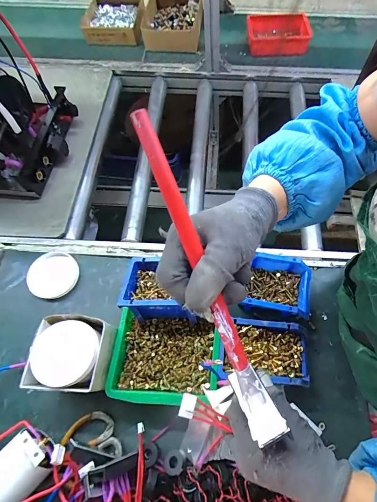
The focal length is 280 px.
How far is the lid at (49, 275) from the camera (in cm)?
60.1
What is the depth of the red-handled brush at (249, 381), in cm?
22.5
